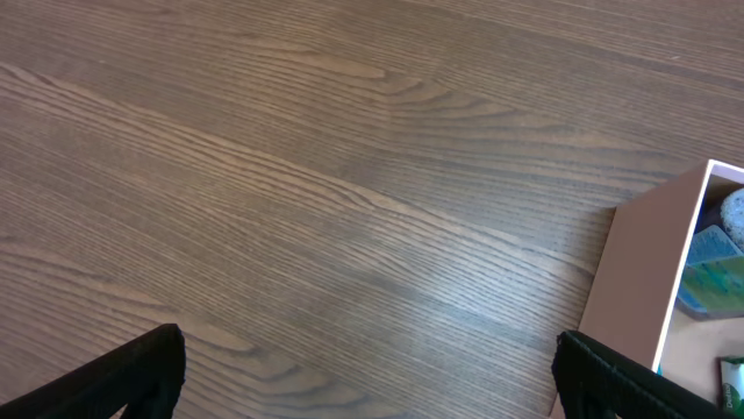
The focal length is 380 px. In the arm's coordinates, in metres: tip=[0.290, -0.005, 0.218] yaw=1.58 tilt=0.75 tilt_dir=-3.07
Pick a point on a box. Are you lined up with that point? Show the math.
Box: pixel (629, 312)
Where the gripper would land if lowered straight down: (388, 330)
Offset right in the image ≈ 0.156 m
Offset up in the image ≈ 0.013 m
Image right, in the arm's axes = (cos(yaw), sin(yaw)) = (cos(1.58), sin(1.58)) = (-0.009, 1.000)
Image up, in the arm's axes = (-sin(yaw), cos(yaw)) = (-1.000, -0.009)
Move = offset right × image right + offset up × image up = 0.156 × (-0.009, 1.000) + 0.013 × (-1.000, -0.009) = (-0.014, 0.156) m
Target = tip + move = (0.290, -0.005) + (-0.014, 0.156) = (0.276, 0.151) m
Distance to move = √((-0.014)² + 0.156²) = 0.157 m
Lined up (within 0.02 m)? 0.157 ≥ 0.02, so no
